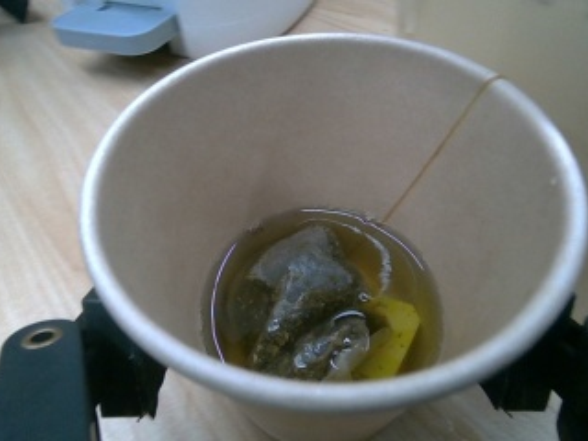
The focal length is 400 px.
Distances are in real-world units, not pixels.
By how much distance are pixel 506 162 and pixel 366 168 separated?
0.121 feet

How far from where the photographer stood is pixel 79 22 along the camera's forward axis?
21.8 cm

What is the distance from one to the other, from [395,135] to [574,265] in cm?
5.1

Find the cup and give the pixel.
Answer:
[337,228]

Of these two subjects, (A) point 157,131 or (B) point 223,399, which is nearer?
(A) point 157,131

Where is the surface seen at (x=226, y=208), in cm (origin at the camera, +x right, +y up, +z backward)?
(-1.8, 0.3, -10.8)

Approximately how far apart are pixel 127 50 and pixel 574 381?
0.749 ft

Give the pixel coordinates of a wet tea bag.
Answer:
[300, 298]

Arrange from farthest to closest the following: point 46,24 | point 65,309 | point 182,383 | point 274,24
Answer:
1. point 46,24
2. point 274,24
3. point 65,309
4. point 182,383

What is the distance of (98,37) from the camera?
0.685ft

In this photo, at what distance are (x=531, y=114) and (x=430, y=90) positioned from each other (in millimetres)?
22

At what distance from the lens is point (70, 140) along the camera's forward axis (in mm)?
199

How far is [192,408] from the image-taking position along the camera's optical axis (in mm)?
115

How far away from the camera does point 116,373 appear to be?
0.07 m

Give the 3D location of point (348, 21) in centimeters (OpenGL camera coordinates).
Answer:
(3.7, 13.7, -27.4)

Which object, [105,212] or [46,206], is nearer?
[105,212]

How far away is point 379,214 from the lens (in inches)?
4.67

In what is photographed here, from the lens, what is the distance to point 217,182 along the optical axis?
9.9 centimetres

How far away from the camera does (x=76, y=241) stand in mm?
156
